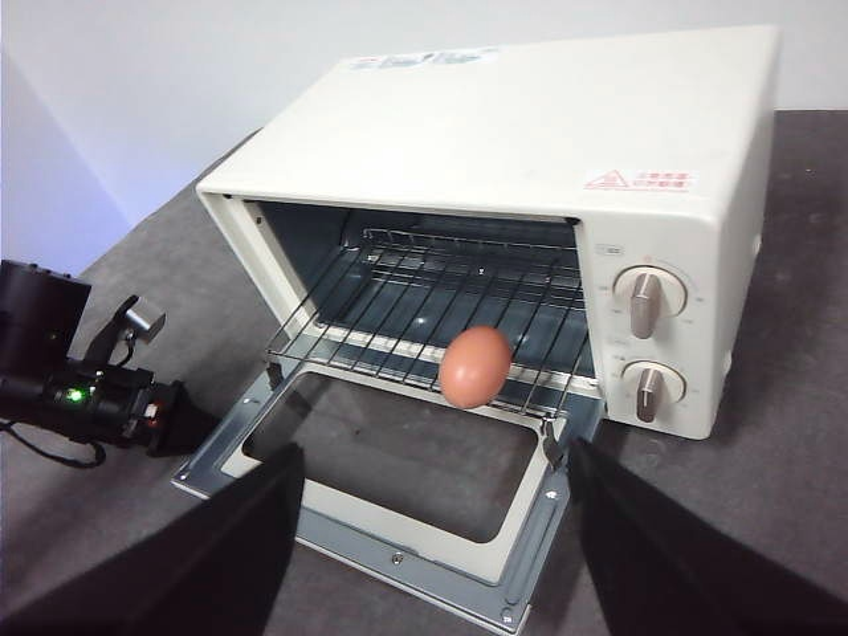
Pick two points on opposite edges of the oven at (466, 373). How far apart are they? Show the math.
Real size ≈ 40.2 cm
Opposite edges: (447, 608), (493, 48)
Apparent size = √((493 - 447)² + (608 - 48)²) = 562 px
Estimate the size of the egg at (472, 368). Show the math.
Real size ≈ 5.6 cm
Opposite edges: (455, 404), (493, 328)
Apparent size = √((493 - 455)² + (404 - 328)²) = 85 px
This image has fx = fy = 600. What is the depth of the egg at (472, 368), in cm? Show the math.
Distance from the camera = focal length · real size / apparent size = 600 · 5.6 / 85 = 39.5 cm
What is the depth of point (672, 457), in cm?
40.9
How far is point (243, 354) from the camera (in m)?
0.615
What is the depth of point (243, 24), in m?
0.866
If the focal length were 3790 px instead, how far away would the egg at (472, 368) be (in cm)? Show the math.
Distance from the camera = focal length · real size / apparent size = 3790 · 5.6 / 85 = 249.7 cm
